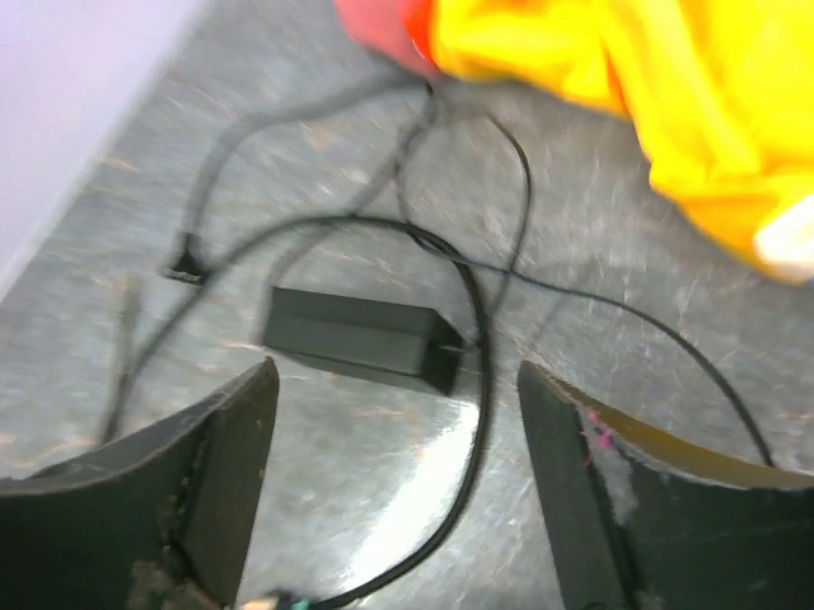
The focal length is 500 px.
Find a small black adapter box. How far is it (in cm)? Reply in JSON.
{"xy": [391, 343], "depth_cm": 25.2}
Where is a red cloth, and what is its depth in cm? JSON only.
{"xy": [374, 22], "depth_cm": 33.6}
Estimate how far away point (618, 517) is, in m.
0.08
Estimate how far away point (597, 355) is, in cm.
26.8
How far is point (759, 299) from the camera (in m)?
0.24
